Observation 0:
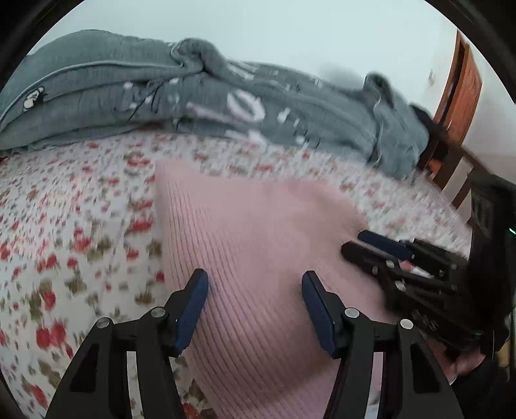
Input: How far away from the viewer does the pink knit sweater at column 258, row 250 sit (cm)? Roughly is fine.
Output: About 14 centimetres.
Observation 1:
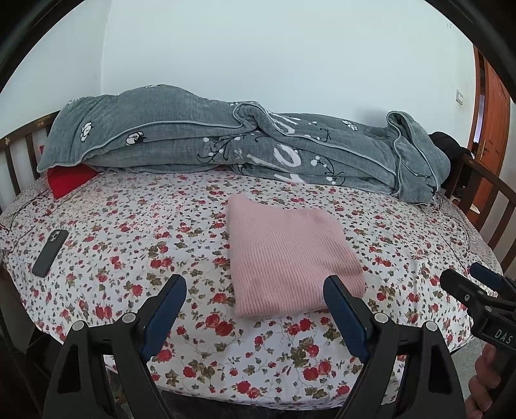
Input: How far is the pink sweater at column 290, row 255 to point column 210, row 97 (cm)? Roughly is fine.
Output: It's about 84 centimetres.
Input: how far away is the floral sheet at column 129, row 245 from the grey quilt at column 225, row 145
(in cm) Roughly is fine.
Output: Roughly 42 centimetres in a straight line.
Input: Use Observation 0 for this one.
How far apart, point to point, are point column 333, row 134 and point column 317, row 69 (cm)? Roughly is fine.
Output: Looks like 42 centimetres.
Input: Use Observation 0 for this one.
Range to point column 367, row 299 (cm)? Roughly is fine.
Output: It's 11 centimetres away.
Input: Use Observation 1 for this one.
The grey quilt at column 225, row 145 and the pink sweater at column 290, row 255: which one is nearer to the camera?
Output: the pink sweater
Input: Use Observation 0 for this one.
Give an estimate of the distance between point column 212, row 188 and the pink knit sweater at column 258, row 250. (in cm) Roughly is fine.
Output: Around 9 centimetres, point to point.
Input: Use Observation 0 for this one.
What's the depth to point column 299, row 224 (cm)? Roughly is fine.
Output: 18 centimetres.
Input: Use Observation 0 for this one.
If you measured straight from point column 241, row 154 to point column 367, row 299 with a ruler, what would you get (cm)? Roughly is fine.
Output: Estimated: 34 centimetres.
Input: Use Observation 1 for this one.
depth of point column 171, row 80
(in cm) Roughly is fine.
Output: Point column 171, row 80 sits about 72 centimetres away.
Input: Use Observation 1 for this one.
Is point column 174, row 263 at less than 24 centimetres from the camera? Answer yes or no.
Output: No.
